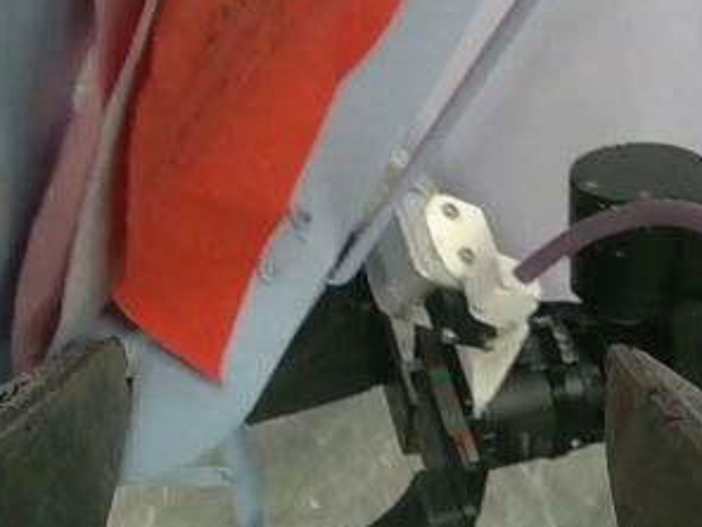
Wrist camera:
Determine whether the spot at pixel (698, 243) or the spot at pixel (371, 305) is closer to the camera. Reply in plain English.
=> Checking the spot at pixel (698, 243) against the spot at pixel (371, 305), the one with less depth is the spot at pixel (698, 243).
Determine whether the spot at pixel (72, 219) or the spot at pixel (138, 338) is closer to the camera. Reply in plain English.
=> Checking the spot at pixel (72, 219) against the spot at pixel (138, 338), the one with less depth is the spot at pixel (72, 219).
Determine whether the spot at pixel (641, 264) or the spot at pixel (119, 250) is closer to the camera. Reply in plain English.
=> Checking the spot at pixel (641, 264) against the spot at pixel (119, 250), the one with less depth is the spot at pixel (119, 250).
